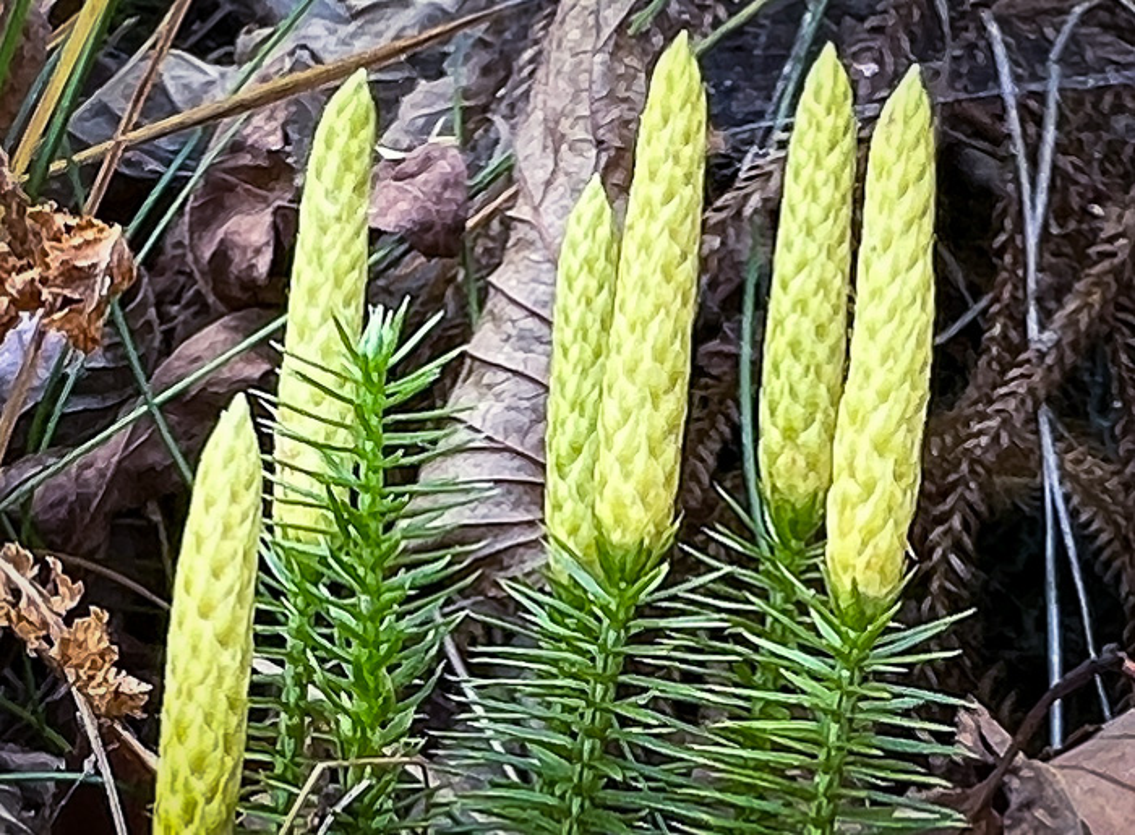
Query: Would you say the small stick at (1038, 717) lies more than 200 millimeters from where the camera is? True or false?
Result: False
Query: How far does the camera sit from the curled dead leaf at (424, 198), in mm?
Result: 197 millimeters
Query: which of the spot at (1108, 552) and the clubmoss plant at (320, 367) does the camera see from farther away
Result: The spot at (1108, 552)
